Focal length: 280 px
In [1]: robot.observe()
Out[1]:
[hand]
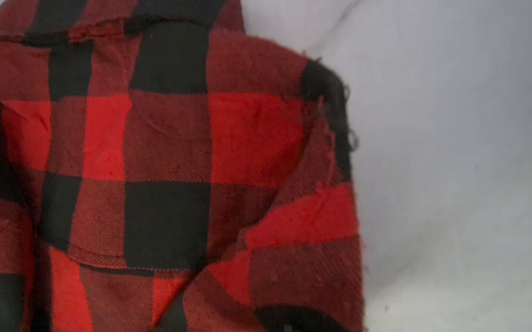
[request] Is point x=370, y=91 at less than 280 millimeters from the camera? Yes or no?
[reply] Yes.
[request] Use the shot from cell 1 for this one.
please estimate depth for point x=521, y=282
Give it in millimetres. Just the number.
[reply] 117
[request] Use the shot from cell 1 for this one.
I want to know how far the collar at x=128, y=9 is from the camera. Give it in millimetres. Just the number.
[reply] 114
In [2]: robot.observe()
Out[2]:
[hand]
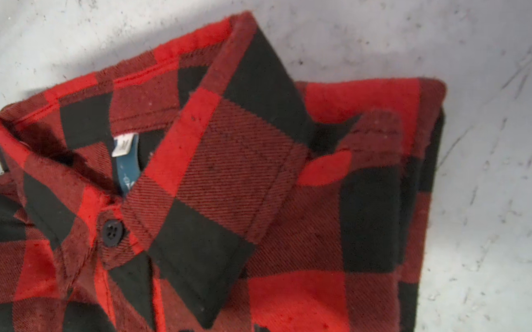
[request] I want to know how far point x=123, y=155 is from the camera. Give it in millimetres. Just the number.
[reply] 118
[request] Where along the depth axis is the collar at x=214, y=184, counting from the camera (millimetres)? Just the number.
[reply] 98
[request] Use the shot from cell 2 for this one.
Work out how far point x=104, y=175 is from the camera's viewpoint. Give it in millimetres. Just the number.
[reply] 129
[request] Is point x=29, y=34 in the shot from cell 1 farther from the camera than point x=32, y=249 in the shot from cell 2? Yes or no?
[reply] No.
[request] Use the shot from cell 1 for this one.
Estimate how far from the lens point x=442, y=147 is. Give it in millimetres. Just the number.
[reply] 125
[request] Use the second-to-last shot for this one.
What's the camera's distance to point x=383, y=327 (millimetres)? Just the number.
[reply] 122
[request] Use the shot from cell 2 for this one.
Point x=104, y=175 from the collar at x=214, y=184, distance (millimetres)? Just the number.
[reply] 70
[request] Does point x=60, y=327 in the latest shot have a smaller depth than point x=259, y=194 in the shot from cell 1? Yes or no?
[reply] No.
